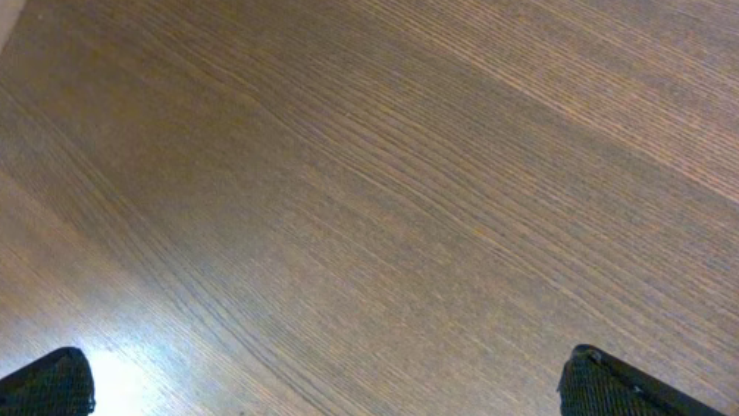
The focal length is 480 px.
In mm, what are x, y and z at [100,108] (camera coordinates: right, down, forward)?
(-240, -89, 405)

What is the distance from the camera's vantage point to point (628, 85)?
0.32m

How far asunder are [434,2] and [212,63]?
0.18 metres

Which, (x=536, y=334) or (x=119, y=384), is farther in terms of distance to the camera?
(x=119, y=384)

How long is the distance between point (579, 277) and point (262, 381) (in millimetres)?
239

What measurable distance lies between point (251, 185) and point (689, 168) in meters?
0.30

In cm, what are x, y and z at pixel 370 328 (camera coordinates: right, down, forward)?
(0.0, 8.7, 34.7)

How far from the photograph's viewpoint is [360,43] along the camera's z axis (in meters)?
0.36

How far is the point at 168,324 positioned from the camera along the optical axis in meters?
0.38

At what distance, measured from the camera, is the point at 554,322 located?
32.3 centimetres

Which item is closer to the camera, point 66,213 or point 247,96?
point 247,96

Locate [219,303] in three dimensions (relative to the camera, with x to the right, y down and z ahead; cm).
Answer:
(-12.0, 7.6, 37.2)

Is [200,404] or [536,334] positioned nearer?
[536,334]

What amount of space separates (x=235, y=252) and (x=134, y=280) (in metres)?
0.10

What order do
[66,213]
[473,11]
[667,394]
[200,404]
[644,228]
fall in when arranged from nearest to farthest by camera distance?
[667,394], [644,228], [473,11], [200,404], [66,213]

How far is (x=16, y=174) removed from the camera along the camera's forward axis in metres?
0.42

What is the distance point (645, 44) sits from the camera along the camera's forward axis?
1.054 feet

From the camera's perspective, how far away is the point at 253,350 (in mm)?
364

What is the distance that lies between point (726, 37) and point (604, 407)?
1.060 feet

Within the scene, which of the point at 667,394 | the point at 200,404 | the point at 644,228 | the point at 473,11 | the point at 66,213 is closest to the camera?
the point at 667,394

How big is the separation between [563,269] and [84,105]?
415 millimetres

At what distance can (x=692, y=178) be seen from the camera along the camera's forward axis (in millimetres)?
312

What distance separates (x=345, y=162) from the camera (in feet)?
1.17
